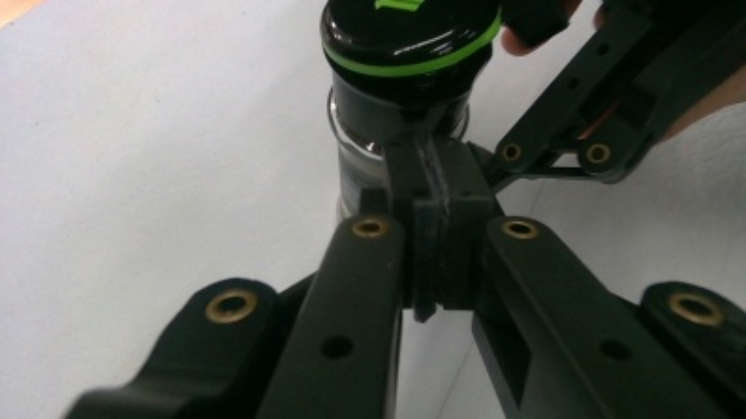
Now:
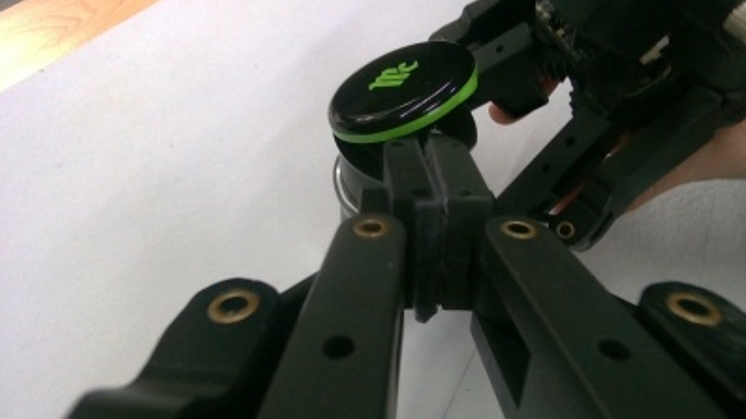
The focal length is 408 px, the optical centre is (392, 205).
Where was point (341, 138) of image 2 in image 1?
[337, 61]
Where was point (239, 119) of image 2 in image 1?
[228, 69]
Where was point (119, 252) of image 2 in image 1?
[105, 212]
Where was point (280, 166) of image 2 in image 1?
[274, 117]
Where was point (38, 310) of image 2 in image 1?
[22, 274]
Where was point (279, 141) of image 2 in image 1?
[271, 91]
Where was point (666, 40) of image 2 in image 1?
out of view
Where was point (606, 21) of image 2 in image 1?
out of view
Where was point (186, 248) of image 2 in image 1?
[177, 206]
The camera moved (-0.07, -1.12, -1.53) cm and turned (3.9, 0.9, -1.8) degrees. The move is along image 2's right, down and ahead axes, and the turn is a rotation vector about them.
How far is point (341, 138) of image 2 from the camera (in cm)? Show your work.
In image 1: (337, 61)
Lens distortion: small
With the camera's turn undone = (337, 61) rotated by (-3.9, -0.9, 1.8) degrees = (336, 90)
Disparity in y = 90 − 138 = -48 px
Pixels from centre = 90 − 205 = -115 px
Depth = (focal length × move down − pixels from centre × move ahead) ÷ disparity = (408 × (-1.12) − (-115) × (-1.53)) ÷ (-48) = (-456.96 − 175.95) ÷ (-48) = -632.91 ÷ (-48) = 13.2 cm
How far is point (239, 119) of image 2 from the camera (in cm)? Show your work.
In image 1: (228, 69)
Lens distortion: small
With the camera's turn undone = (228, 69) rotated by (-3.9, -0.9, 1.8) degrees = (228, 93)
Disparity in y = 93 − 119 = -26 px
Pixels from centre = 93 − 205 = -112 px
Depth = (focal length × move down − pixels from centre × move ahead) ÷ disparity = (408 × (-1.12) − (-112) × (-1.53)) ÷ (-26) = (-456.96 − 171.36) ÷ (-26) = -628.32 ÷ (-26) = 24.2 cm
